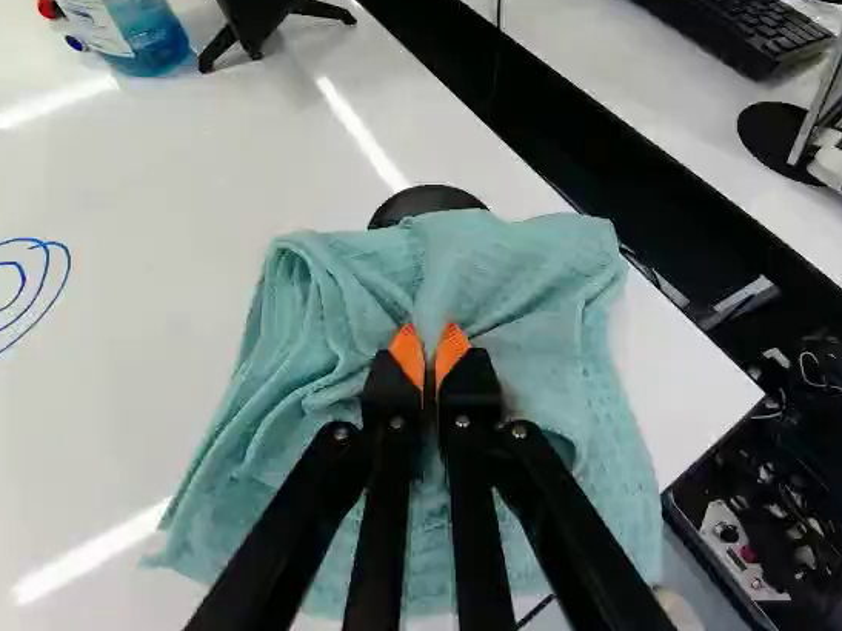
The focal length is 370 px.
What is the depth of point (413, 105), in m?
0.310
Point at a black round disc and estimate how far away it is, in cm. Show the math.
Position in the image: (427, 205)
Edge pixels: (375, 211), (472, 194)
Apparent size = √((472 - 375)² + (211 - 194)²) = 98 px
Real size ≈ 7.0 cm
Distance from the camera = focal length × real size / apparent size = 370 × 7.0 / 98 = 26.4 cm
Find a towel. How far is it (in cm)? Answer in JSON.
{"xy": [337, 310], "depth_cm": 20.5}
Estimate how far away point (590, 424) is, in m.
0.176
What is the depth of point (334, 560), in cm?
15.4
